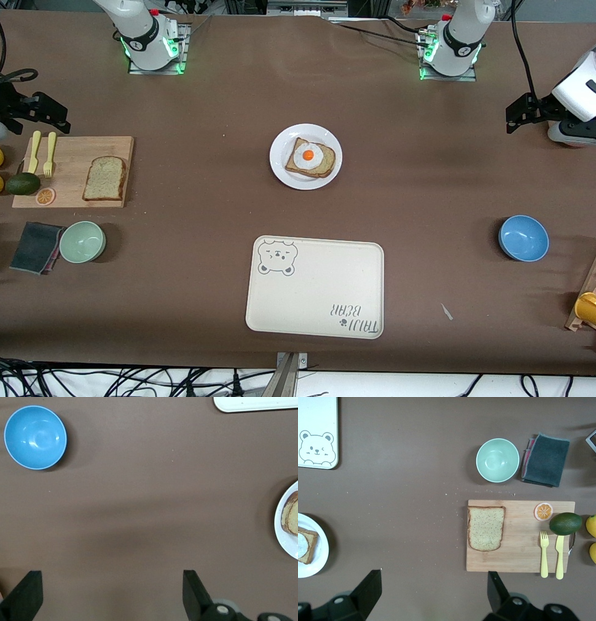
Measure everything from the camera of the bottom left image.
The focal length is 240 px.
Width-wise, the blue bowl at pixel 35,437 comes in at 13.4 centimeters.
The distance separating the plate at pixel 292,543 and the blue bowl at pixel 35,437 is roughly 65.4 centimeters.
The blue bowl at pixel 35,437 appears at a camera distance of 54.7 centimeters.
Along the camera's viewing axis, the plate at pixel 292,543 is 56.2 centimeters out.
